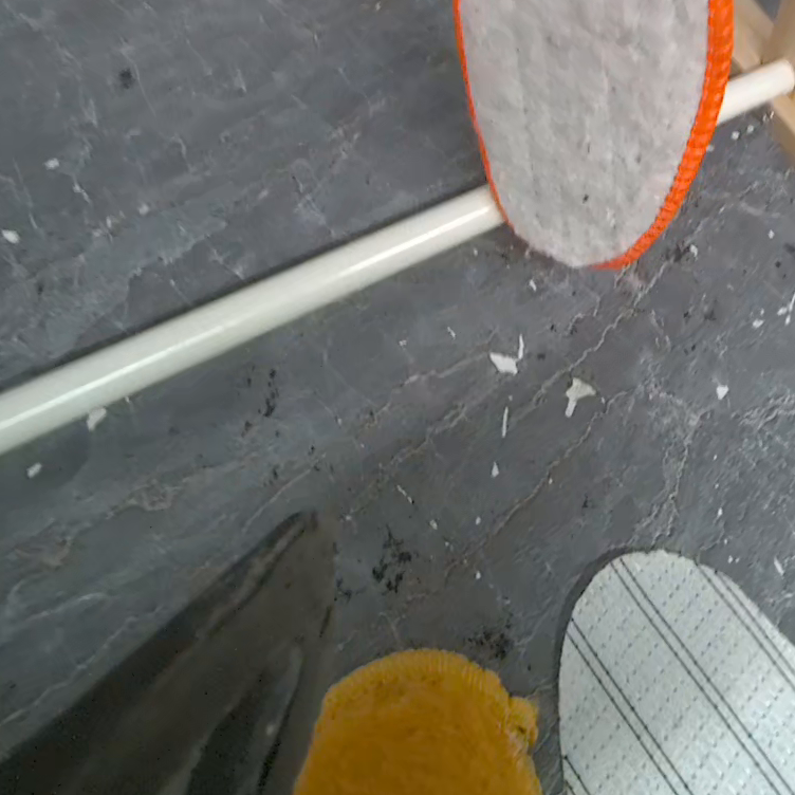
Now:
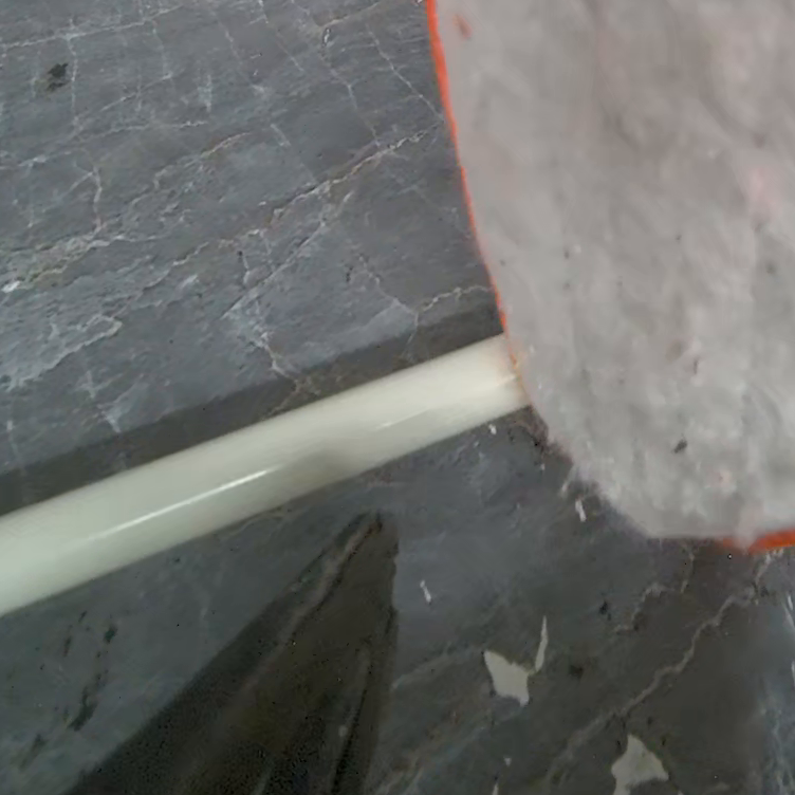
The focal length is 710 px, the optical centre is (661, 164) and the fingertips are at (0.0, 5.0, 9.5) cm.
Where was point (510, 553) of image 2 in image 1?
[496, 309]
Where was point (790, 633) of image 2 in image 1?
[654, 326]
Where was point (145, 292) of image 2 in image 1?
[235, 203]
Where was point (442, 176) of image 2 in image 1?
[416, 117]
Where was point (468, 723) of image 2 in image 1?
[486, 385]
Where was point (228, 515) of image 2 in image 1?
[333, 295]
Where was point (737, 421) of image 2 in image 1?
[610, 177]
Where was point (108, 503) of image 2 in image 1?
[260, 295]
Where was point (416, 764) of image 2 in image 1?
[461, 405]
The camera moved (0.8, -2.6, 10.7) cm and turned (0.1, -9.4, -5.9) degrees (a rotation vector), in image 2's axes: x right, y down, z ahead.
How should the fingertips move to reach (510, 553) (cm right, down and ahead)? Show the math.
Same point in image 1: (496, 309)
Lens distortion: small
With the camera's turn undone = (496, 309) rotated by (-0.1, 9.4, 5.9) degrees = (601, 295)
Parallax in y = 295 − 553 = -258 px
Pixels from centre = 295 − 164 = 131 px
Depth = (focal length × move down − pixels from centre × move ahead) / parallax = (710 × (-2.6) − 131 × 10.7) / (-258) = (-1846 − 1401.7) / (-258) = -3247.7 / (-258) = 12.6 cm
Right of the camera ≈ -2.7 cm
Down from the camera ≈ 6.5 cm
Offset = (right, down, depth) − fingertips = (-2.7, 6.5, 12.6) − (0.0, 5.0, 9.5) = (-2.7, 1.5, 3.1) cm
Would the fingertips close on that exact spot? no
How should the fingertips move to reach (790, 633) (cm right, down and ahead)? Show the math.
Same point in image 1: (654, 326)
Lens distortion: small
With the camera's turn undone = (654, 326) rotated by (-0.1, 9.4, 5.9) degrees = (754, 333)
Parallax in y = 333 − 633 = -300 px
Pixels from centre = 333 − 164 = 169 px
Depth = (focal length × move down − pixels from centre × move ahead) / parallax = (710 × (-2.6) − 169 × 10.7) / (-300) = (-1846 − 1808.3) / (-300) = -3654.3 / (-300) = 12.2 cm
Right of the camera ≈ 2.2 cm
Down from the camera ≈ 7.6 cm
Offset = (right, down, depth) − fingertips = (2.2, 7.6, 12.2) − (0.0, 5.0, 9.5) = (2.2, 2.6, 2.7) cm
Would the fingertips close on that exact spot? no
